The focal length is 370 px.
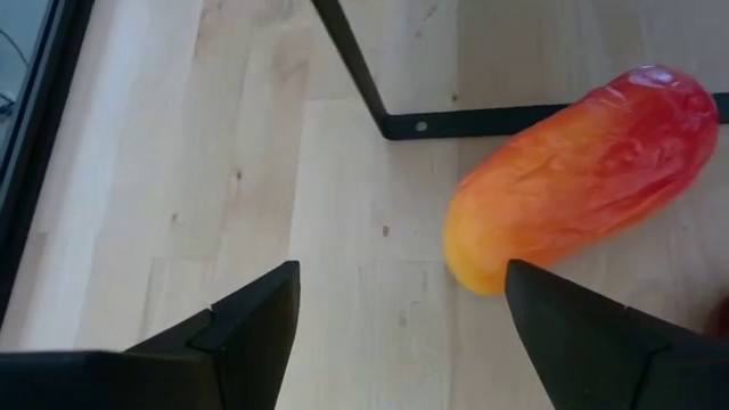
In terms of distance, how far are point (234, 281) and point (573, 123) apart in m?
0.195

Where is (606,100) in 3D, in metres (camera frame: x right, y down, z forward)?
(0.094, -0.043, 0.144)

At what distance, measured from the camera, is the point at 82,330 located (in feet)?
0.787

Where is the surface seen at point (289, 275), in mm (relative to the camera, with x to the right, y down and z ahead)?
(-20, 17, 94)

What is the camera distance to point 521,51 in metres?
0.211

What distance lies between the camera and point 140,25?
0.987 feet

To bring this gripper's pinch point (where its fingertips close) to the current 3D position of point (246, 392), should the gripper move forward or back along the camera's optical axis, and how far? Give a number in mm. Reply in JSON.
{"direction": "back", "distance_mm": 39}

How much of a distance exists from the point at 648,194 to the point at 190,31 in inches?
12.36

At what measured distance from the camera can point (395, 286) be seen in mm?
196

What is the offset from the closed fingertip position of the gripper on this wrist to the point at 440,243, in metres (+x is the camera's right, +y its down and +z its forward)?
(0.028, -0.001, 0.086)

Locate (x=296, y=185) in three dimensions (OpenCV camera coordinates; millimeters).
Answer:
(-43, -14, 226)

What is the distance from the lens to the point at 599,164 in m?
0.139

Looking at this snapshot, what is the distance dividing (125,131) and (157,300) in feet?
0.438

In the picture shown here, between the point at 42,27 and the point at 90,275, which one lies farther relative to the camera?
the point at 42,27

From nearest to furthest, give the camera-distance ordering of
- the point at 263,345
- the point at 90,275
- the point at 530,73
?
the point at 263,345 < the point at 530,73 < the point at 90,275

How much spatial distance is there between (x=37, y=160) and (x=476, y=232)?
0.328 meters

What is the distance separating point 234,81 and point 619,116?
0.232m

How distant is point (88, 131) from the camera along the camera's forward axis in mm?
285

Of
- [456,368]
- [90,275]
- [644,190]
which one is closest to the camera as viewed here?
[644,190]

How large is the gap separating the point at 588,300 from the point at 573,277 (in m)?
0.111

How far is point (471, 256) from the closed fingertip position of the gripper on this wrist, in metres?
0.058

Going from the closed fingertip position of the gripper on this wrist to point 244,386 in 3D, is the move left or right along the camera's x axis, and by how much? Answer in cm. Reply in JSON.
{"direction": "left", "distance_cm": 3.4}

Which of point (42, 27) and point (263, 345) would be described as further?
point (42, 27)

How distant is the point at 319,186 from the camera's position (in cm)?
22.2

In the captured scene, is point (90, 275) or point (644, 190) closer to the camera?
point (644, 190)

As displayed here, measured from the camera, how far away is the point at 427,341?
0.185 m

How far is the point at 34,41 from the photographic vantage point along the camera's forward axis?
0.295 meters
